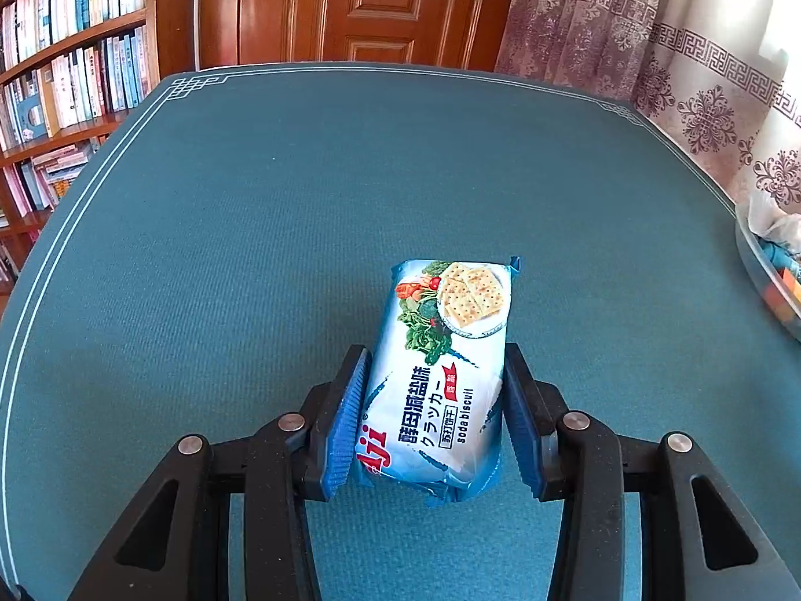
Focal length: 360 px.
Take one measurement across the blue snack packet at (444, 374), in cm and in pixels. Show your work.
Physical span ~ 3.7 cm
Endpoints: (371, 367), (501, 381)
Apparent span = sqrt((501 - 371)**2 + (381 - 367)**2) = 131 px
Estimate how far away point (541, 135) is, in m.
0.34
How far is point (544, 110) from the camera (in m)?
0.40
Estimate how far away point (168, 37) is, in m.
0.48
